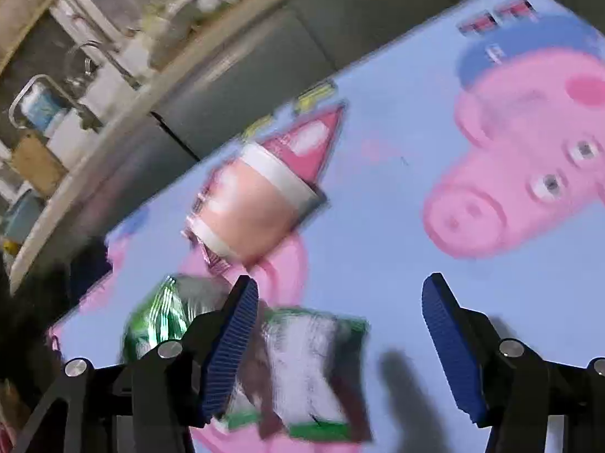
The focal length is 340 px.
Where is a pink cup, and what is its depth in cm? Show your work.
Pixel: (256, 201)
Edge pixels: (209, 250), (287, 167)
Size in the image = √((287 − 209)² + (250 − 167)²) = 114 px
Actual size ≈ 8.3 cm
Depth = focal length × actual size ÷ size in the image = 340 × 8.3 ÷ 114 = 24.8 cm
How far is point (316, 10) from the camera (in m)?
0.671
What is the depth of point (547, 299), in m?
0.129
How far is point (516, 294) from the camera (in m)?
0.139
